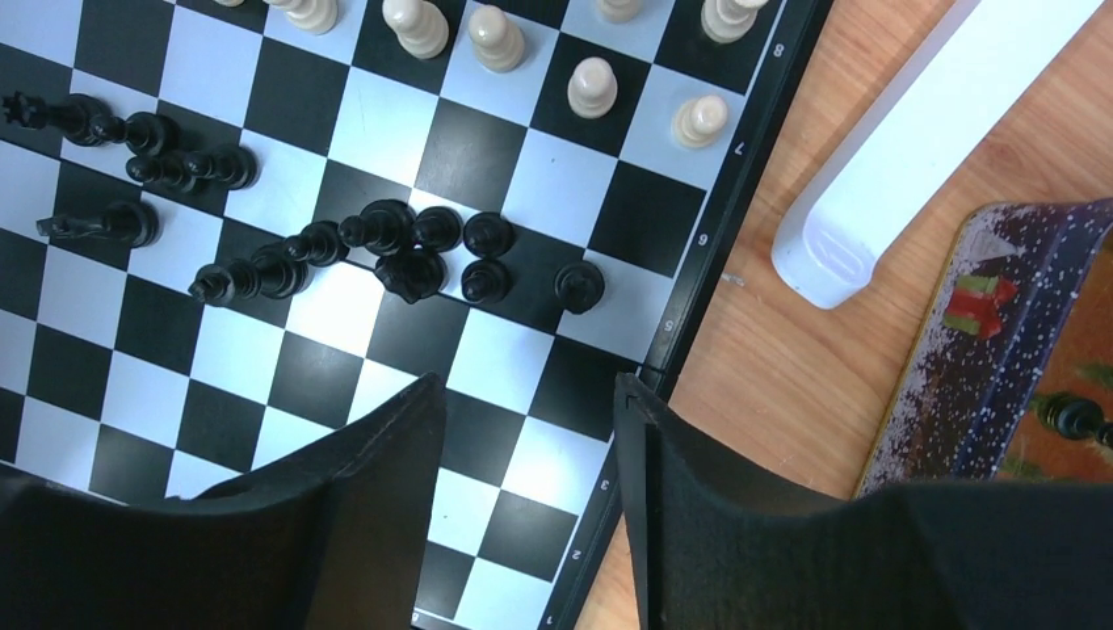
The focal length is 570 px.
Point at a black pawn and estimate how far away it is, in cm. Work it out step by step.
Pixel: (578, 285)
Edges: (558, 297), (602, 275)
Size in the image = sqrt((602 - 558)^2 + (297 - 275)^2) = 49 px
Real size: about 1.6 cm
Depth = focal length * real size / size in the image = 570 * 1.6 / 49 = 18.6 cm
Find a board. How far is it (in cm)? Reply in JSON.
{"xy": [164, 390], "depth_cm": 21.6}
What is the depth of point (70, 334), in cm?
21.4
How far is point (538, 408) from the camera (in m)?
0.207
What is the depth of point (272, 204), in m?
0.199
